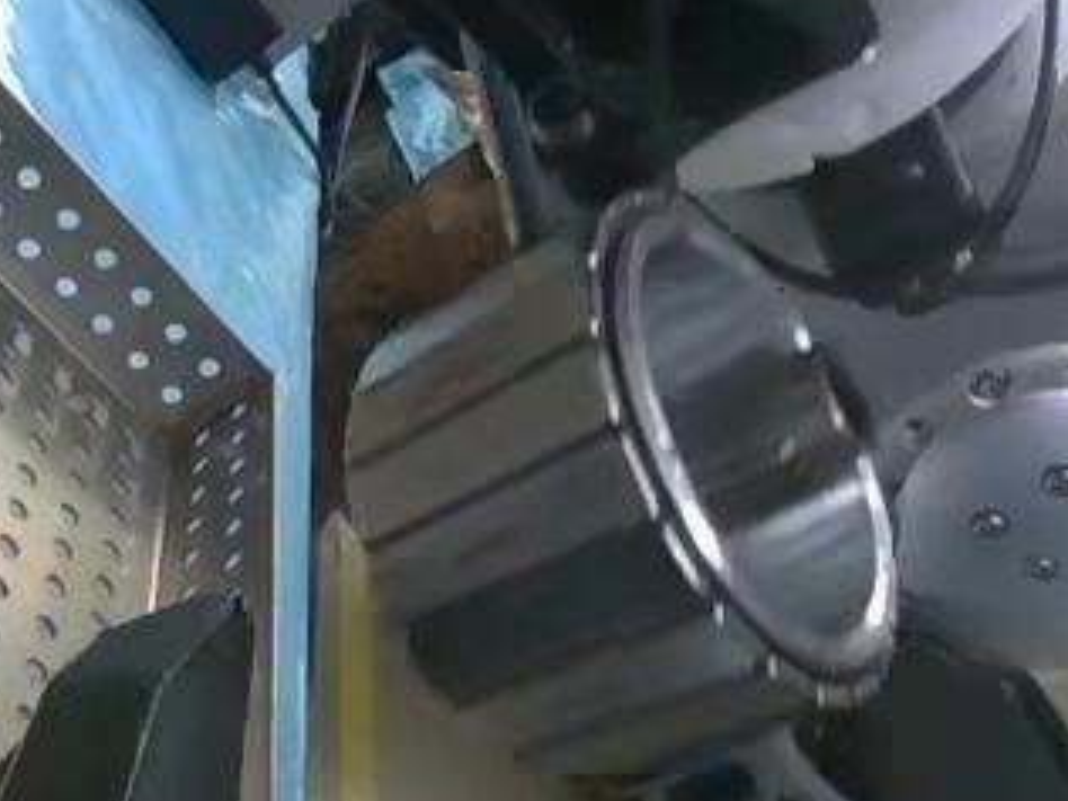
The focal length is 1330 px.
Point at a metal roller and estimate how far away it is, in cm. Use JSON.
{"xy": [620, 505], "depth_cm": 7.7}
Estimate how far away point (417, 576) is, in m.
0.08
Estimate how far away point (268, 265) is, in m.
0.54
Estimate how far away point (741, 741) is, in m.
0.09
